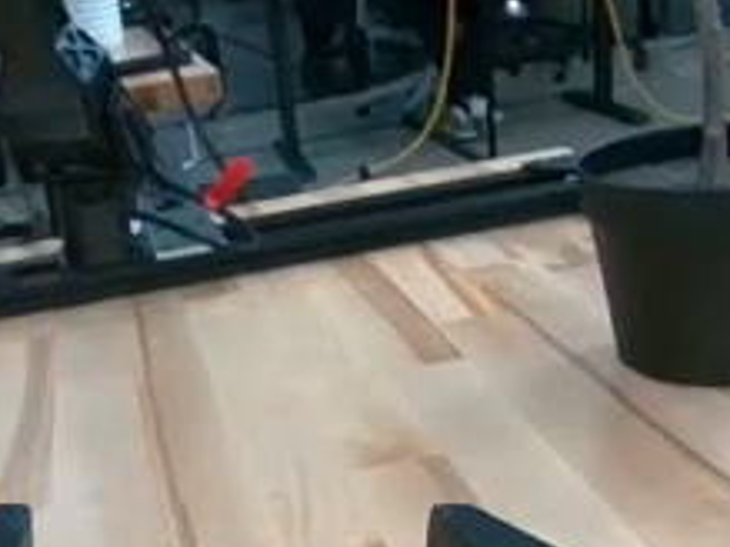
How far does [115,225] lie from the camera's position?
2.432 ft

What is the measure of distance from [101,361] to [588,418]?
0.929 ft

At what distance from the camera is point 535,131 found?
12.259 feet

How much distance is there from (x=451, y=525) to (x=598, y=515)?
357 mm

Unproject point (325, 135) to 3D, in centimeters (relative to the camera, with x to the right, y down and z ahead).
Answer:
(-15.1, -46.1, 377.0)

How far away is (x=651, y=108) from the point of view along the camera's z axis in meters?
3.833

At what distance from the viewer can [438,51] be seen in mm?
3831

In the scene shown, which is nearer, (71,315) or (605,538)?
(605,538)

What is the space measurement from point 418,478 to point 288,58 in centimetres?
327.8

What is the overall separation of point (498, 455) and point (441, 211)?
33.5cm

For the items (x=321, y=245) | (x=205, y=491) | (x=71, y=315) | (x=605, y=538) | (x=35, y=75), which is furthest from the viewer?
(x=321, y=245)

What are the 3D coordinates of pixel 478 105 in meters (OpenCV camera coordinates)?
(0.349, -0.547, 3.806)

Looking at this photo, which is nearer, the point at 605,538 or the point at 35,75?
the point at 605,538

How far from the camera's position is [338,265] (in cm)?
76.1

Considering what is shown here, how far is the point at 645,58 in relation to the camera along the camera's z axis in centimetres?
401.5

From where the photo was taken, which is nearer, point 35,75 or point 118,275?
point 35,75

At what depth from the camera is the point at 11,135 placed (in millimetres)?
694

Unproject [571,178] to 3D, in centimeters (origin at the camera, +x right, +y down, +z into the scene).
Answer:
(14.4, -6.7, 84.4)

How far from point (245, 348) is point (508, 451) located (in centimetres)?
19.4

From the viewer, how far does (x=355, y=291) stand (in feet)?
2.324

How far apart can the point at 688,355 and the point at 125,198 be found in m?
0.380

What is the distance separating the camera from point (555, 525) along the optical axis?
0.439 metres

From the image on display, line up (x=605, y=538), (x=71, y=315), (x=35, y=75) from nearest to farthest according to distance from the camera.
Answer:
(x=605, y=538) < (x=35, y=75) < (x=71, y=315)
